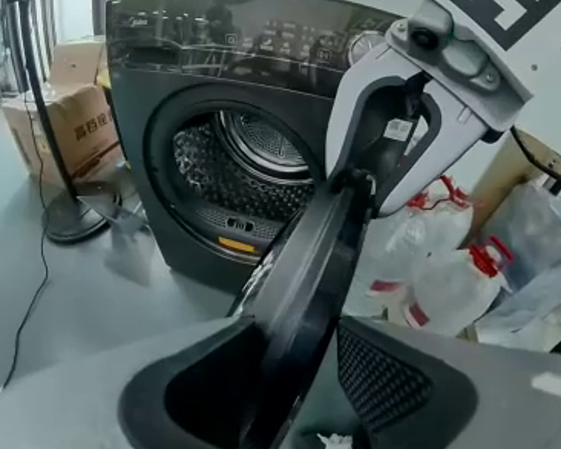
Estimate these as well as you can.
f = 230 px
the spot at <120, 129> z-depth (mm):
449
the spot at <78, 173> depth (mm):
1013
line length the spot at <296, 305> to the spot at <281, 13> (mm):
340
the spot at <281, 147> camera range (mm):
523
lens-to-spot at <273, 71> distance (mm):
293
